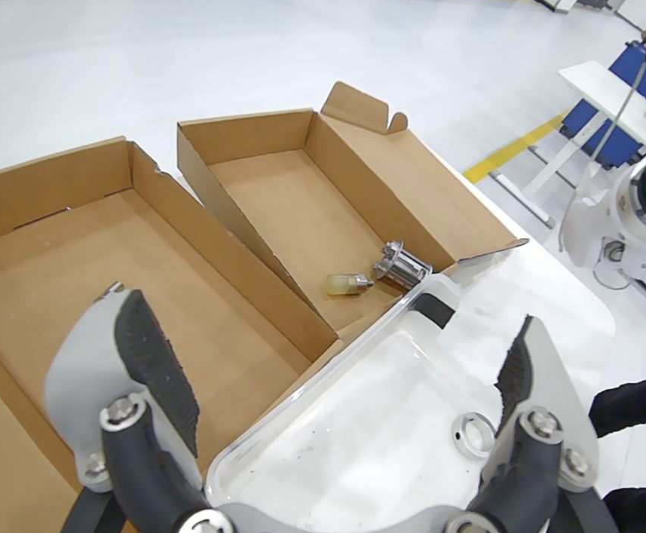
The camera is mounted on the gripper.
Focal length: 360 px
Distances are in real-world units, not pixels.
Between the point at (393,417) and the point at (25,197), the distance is 42.1 cm.
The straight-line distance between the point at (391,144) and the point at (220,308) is 46.3 cm.
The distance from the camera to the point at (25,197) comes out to 34.7 cm.
